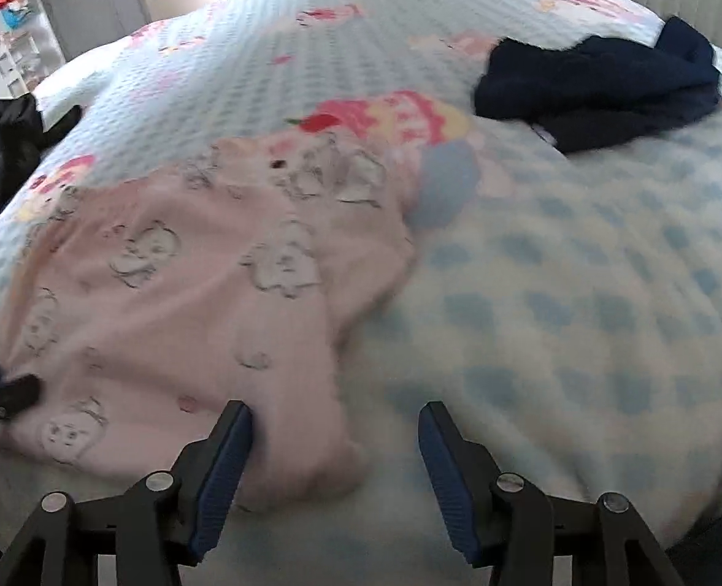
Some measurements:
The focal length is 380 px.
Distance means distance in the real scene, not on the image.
Give me the direct distance from pixel [502, 455] to pixel [623, 176].
Answer: 195 millimetres
Could you estimate how much farther pixel [473, 123] is from the camera than pixel [332, 494]?
Answer: 134 millimetres
What is the depth value of pixel [45, 186]?
Answer: 317 millimetres
depth from camera for pixel [502, 455]
Answer: 108 millimetres
Am I right that pixel [62, 107] is closer to the camera than pixel [623, 176], or not?
Answer: No
